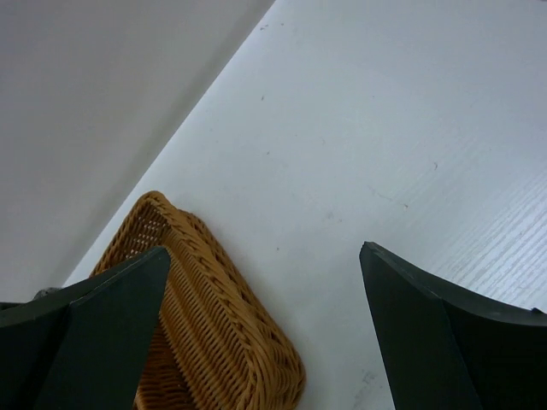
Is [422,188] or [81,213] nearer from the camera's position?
[422,188]

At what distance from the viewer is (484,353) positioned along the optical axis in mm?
61

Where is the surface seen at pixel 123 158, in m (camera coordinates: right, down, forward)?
(-0.258, -0.084, 0.570)

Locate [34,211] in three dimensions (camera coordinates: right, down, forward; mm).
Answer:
(-401, 6, 554)

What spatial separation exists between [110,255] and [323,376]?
293mm

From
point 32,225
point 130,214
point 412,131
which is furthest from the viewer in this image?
point 32,225

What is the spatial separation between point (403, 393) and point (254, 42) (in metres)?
0.502

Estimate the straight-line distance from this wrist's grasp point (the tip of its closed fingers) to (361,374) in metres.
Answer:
0.143

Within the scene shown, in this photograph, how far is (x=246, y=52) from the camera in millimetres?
497

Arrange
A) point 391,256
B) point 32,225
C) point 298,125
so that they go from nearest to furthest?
point 391,256 → point 298,125 → point 32,225

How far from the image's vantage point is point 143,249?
0.428 metres

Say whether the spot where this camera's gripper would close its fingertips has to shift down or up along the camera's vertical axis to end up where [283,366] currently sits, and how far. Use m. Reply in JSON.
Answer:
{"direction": "down", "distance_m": 0.093}

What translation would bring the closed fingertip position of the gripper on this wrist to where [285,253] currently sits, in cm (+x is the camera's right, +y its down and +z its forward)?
(1.5, 2.3, 16.4)

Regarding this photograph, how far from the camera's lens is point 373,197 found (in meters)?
0.276

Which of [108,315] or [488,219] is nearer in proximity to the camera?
[108,315]

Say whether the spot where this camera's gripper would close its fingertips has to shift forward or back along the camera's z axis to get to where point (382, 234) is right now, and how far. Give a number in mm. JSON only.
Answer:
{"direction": "forward", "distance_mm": 110}

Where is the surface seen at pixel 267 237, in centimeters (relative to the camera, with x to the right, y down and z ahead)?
(-0.8, 3.0, 33.5)

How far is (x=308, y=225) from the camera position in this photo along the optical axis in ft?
1.009

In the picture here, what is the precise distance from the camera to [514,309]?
75 mm

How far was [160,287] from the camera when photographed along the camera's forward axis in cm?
13.8

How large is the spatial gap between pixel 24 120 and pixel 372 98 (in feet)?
1.542

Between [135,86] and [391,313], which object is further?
[135,86]

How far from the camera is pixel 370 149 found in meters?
0.294

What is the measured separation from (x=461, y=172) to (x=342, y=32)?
228mm

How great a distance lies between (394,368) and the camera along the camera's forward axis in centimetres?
10.8

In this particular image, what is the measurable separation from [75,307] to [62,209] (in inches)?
23.16

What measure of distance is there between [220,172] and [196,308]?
16.8cm
